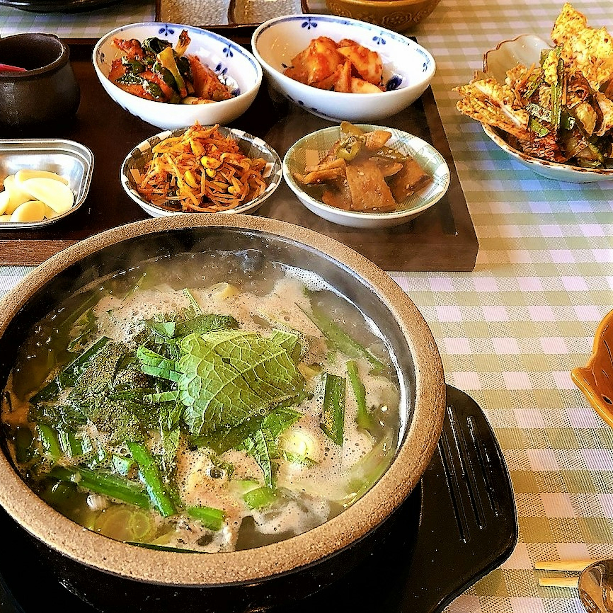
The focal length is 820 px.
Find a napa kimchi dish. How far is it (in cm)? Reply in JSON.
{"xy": [338, 67], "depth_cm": 54.0}
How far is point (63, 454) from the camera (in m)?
0.32
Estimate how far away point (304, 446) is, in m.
0.32
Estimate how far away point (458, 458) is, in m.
0.35
